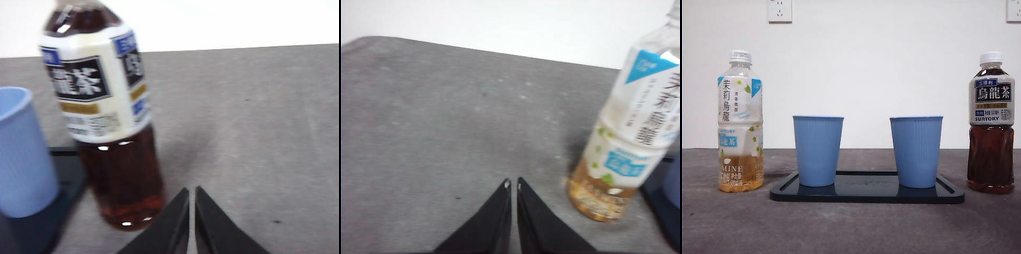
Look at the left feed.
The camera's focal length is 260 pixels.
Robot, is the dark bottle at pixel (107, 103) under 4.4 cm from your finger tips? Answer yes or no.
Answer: no
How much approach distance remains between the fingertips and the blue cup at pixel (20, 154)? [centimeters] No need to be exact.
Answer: 10
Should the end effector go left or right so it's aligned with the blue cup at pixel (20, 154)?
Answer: left
